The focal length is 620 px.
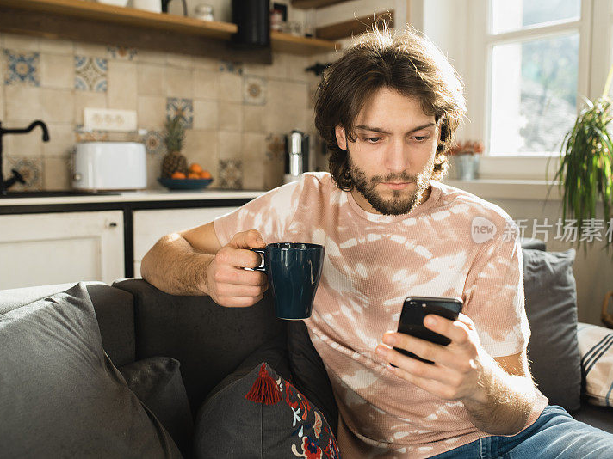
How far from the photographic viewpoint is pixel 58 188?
3.18 m

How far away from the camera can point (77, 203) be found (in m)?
2.60

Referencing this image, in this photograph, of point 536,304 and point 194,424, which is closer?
point 194,424

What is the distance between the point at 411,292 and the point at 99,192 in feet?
6.91

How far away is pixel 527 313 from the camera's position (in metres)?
1.73

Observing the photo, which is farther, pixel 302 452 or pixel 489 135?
pixel 489 135

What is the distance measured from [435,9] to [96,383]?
278 cm

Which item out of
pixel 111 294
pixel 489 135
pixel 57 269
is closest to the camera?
pixel 111 294

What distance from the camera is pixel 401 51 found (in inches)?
53.3

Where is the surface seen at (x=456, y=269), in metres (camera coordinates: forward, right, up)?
(1.27, 0.31, -0.08)

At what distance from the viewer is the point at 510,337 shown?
1.18 metres

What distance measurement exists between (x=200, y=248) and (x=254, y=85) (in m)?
2.49

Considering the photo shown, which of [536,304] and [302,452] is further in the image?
[536,304]

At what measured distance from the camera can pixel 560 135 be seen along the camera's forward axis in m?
2.90

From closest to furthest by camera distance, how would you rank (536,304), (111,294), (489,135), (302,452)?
(302,452) → (111,294) → (536,304) → (489,135)

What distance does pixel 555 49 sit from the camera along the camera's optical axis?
9.48ft

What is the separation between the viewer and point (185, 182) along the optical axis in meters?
3.20

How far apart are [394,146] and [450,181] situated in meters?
1.88

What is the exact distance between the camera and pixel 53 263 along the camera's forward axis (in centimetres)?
260

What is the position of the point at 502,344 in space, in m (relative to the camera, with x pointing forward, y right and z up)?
(1.18, 0.37, -0.22)

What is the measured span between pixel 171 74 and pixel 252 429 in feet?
9.22

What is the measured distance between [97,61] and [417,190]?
2.50 m

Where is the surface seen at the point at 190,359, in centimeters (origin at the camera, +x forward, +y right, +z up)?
(135, -25, -28)
